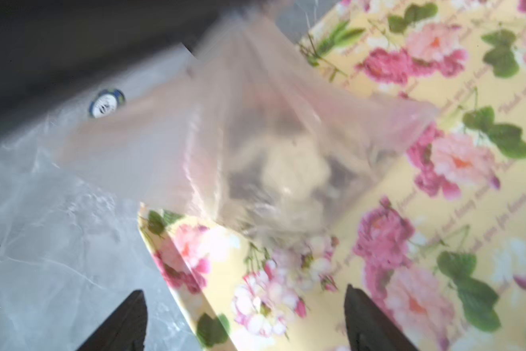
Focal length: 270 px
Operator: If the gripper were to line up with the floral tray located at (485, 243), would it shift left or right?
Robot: right
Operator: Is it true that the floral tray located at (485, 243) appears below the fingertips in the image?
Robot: no
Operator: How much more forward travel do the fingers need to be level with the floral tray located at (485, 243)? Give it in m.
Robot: 0.046 metres
